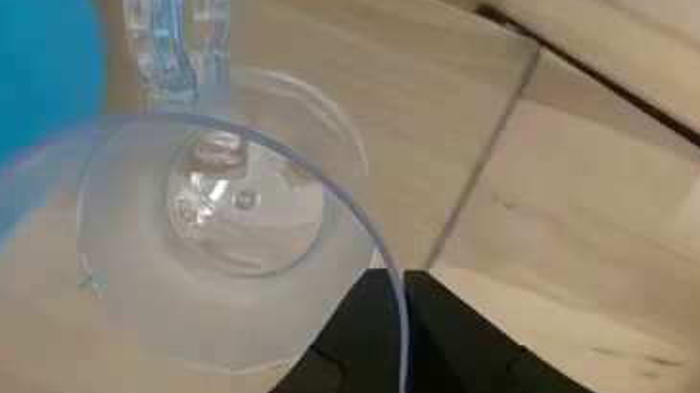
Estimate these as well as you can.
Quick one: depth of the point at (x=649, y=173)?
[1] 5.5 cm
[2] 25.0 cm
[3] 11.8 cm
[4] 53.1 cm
2
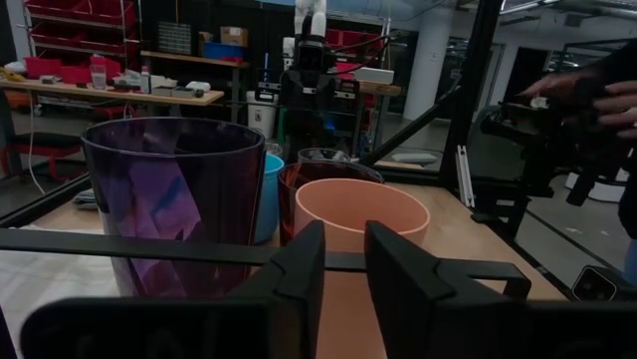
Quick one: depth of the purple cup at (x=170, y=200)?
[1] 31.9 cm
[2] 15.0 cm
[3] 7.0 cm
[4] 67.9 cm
2
